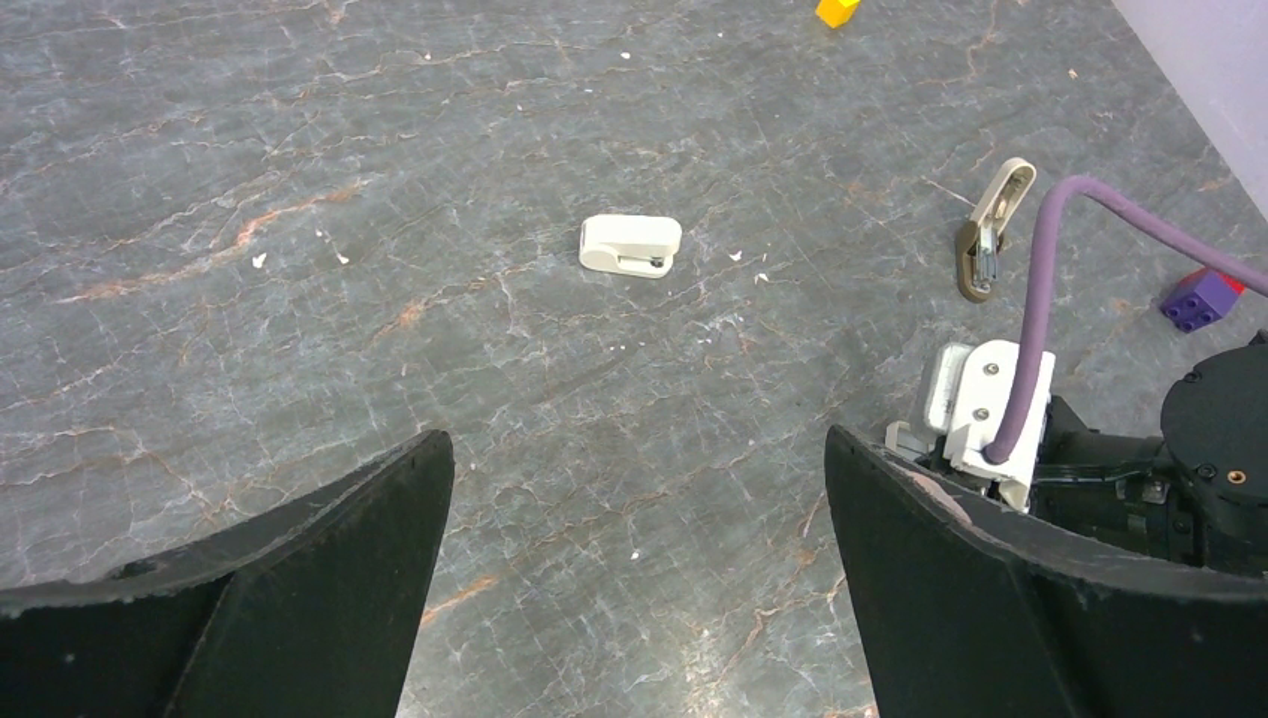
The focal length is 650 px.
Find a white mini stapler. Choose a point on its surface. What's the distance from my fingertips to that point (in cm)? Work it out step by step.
Where the fingertips would meet: pixel (635, 442), depth ≈ 14.9 cm
White mini stapler: pixel (631, 243), depth ≈ 42.3 cm
Ahead = object depth − fingertip depth = 42.3 − 14.9 = 27.4 cm
Right of the fingertips ≈ -0.6 cm
Down from the fingertips ≈ -9.6 cm
Distance = √(ahead² + right² + down²) = √(27.4² + (-0.6)² + (-9.6)²) = 29.0 cm
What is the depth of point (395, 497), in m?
0.114
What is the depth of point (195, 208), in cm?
39.5
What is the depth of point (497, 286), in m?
0.422
